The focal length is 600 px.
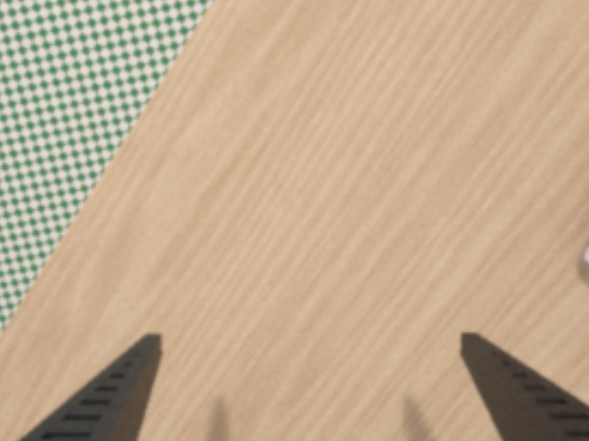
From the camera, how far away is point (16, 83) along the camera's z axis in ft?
3.654

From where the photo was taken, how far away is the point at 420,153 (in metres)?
0.272

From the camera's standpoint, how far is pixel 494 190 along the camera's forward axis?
0.279 metres

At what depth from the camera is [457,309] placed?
29.8 cm

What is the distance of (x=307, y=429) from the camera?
317 millimetres

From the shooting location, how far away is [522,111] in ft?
0.876
